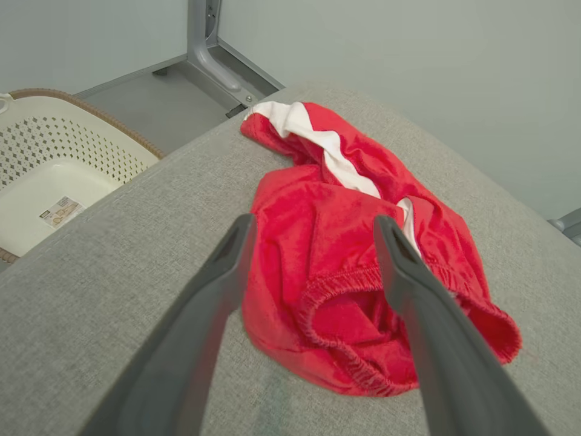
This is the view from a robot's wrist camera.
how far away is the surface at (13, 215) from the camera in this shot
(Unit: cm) 50.4 cm
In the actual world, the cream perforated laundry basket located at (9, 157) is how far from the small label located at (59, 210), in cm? 11.3 cm
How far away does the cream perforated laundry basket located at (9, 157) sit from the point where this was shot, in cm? 49.4 cm
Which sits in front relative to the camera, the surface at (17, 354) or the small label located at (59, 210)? the surface at (17, 354)
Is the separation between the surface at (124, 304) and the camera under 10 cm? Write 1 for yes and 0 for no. 0
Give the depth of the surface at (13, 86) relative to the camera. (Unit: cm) 45.9 cm
